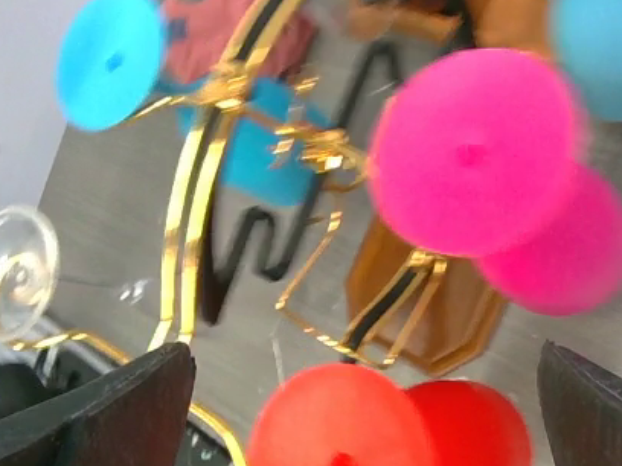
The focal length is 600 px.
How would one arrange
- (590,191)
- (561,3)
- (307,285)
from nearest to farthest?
(590,191) < (561,3) < (307,285)

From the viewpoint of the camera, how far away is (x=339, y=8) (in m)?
0.445

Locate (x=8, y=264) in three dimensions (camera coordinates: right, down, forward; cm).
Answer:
(-15.8, 1.7, 33.0)

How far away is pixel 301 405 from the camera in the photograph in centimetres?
21.9

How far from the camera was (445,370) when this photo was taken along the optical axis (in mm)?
464

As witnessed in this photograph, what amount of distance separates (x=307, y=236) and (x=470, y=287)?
174 millimetres

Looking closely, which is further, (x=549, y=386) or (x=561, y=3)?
(x=561, y=3)

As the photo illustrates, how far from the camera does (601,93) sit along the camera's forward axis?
0.319 meters

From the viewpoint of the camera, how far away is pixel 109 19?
0.329m

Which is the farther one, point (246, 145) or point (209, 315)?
point (246, 145)

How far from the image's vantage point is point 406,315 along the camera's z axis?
0.485 meters

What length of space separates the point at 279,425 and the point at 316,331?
31.6 cm

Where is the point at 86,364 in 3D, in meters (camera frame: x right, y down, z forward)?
(-0.258, 0.153, 0.706)

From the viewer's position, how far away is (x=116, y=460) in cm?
10.7

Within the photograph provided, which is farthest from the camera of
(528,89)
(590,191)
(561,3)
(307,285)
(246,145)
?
(307,285)

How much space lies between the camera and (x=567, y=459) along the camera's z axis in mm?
118

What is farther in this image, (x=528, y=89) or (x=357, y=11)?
(x=357, y=11)

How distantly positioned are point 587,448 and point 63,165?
0.792 m

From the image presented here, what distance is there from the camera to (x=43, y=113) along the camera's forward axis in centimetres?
85.2

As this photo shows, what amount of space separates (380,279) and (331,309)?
6.3 cm

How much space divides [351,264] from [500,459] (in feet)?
0.892

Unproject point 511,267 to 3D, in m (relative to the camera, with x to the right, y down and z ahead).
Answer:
(0.096, 0.016, 0.278)

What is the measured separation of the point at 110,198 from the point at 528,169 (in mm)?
622
